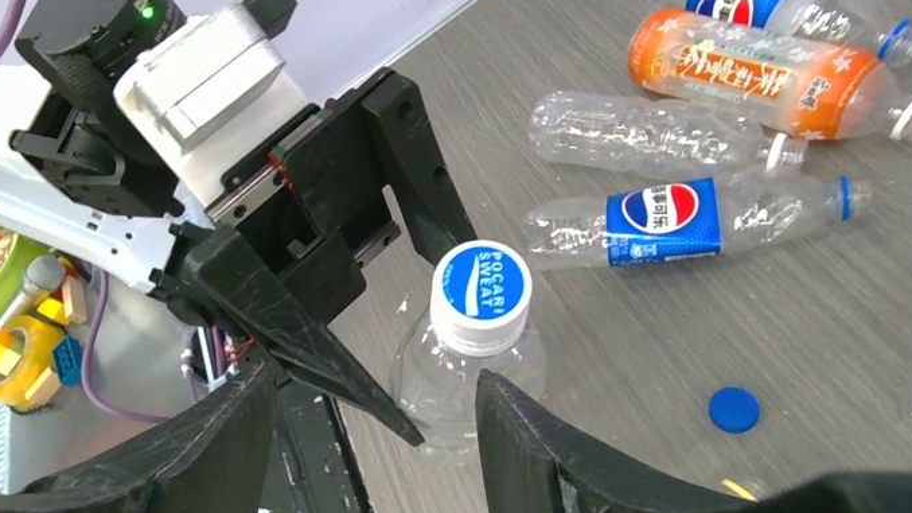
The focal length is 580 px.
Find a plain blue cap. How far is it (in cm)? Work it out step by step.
Position in the image: (735, 407)
Edge pixels: (735, 387), (735, 432)
Apparent size = 432 - 387 = 45 px
Real size ~ 3.1 cm
Distance = focal length * real size / apparent size = 580 * 3.1 / 45 = 40.0 cm
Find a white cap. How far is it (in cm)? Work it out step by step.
Position in the image: (482, 279)
Edge pixels: (469, 354), (490, 242)
Apparent size = sqrt((490 - 469)**2 + (354 - 242)**2) = 114 px
Real size ~ 3.6 cm
Distance = focal length * real size / apparent size = 580 * 3.6 / 114 = 18.3 cm
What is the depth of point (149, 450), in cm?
8.9
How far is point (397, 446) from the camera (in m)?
0.513
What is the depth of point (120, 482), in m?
0.075
